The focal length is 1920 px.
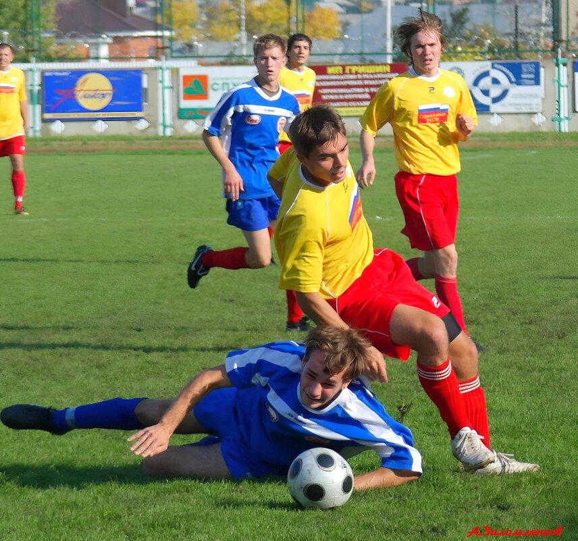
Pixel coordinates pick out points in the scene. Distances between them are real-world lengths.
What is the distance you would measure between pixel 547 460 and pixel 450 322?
2.46ft

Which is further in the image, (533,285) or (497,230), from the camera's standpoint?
(497,230)

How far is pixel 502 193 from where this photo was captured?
28.9 meters

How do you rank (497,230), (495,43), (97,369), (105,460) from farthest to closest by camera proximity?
1. (495,43)
2. (497,230)
3. (97,369)
4. (105,460)

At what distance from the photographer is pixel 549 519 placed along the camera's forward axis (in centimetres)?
721

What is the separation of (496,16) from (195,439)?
1896 inches

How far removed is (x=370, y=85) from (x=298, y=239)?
141 feet

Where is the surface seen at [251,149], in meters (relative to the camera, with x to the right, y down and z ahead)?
(-0.30, -0.95, 15.17)

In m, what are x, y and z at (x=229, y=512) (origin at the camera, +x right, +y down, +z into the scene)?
(-0.23, 0.94, 7.45)

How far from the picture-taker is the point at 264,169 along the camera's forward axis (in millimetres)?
15039

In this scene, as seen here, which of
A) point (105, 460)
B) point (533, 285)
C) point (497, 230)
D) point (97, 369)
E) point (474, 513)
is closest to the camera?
point (474, 513)

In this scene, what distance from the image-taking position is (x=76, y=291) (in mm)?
17234

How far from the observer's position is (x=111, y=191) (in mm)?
31281

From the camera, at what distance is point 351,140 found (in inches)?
1841

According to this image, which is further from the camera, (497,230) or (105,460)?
(497,230)

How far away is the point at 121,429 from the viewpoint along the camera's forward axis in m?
8.72

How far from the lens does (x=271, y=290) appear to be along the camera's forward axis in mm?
17172

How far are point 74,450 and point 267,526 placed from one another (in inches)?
93.2

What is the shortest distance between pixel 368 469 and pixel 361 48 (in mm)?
49426

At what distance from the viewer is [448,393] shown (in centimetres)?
823

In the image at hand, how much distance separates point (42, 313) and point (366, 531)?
8.80 meters

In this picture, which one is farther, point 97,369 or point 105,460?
point 97,369

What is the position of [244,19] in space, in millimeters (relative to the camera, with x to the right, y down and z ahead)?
(-1413, -8022, 61469)
